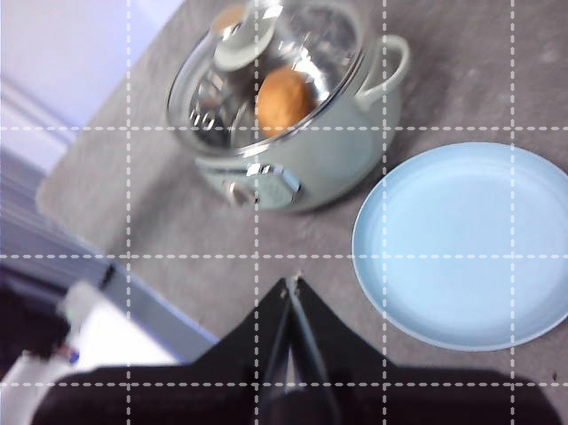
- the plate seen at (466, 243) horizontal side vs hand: Right
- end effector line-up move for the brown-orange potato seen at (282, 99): Left: 0.8cm, up: 2.8cm
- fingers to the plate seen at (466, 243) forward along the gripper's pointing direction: 21.9cm
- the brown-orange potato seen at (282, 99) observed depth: 43.7cm
